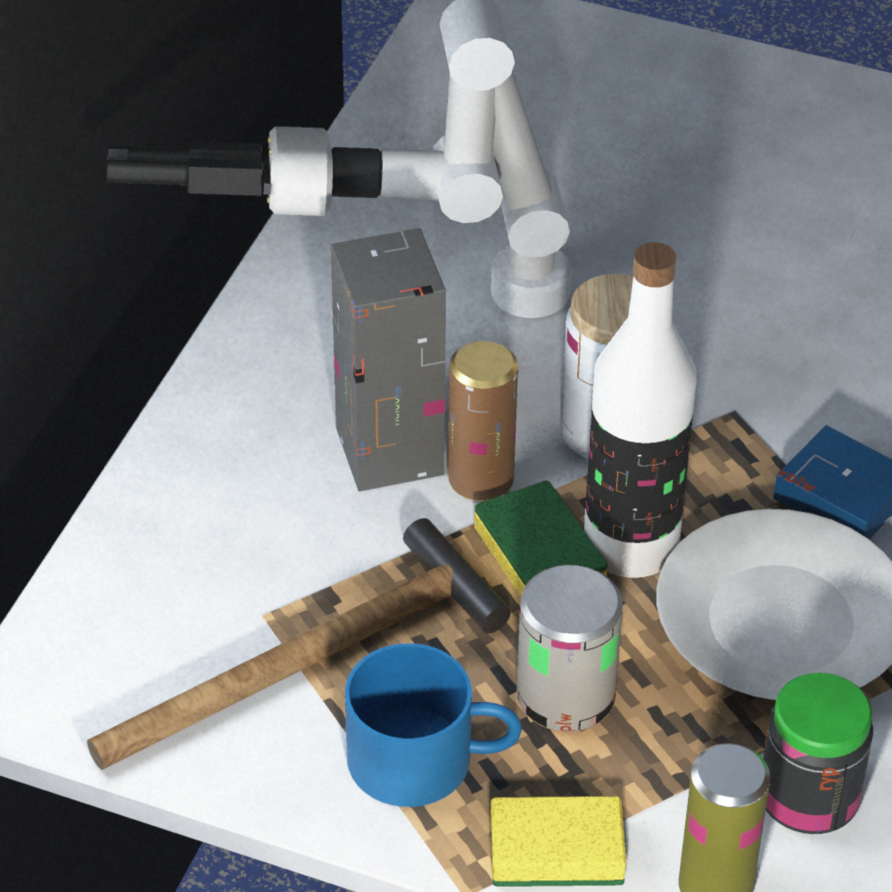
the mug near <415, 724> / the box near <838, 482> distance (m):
0.41
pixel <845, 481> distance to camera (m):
2.14
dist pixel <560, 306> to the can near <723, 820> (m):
0.64
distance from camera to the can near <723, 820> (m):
1.80
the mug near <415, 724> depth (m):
2.00
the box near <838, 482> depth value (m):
2.14
